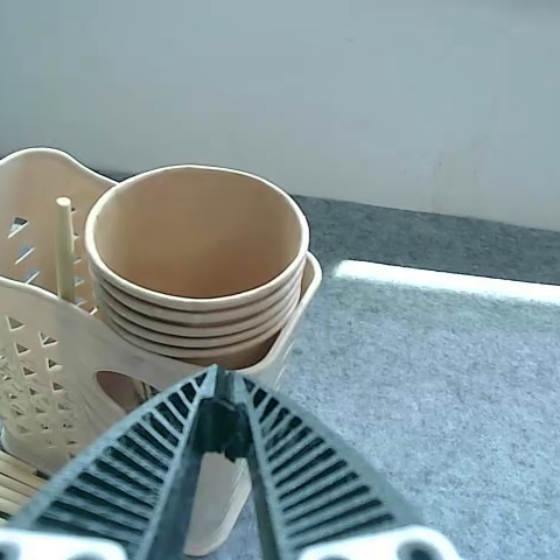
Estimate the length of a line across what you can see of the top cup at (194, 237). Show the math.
Physical size ≈ 7.1 cm
Opposite edges: (86, 226), (307, 250)
Size in the image = sqrt((307 - 86)^2 + (250 - 226)^2) = 222 px
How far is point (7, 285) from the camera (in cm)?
18.3
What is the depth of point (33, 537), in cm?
7.4
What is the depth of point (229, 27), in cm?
43.1
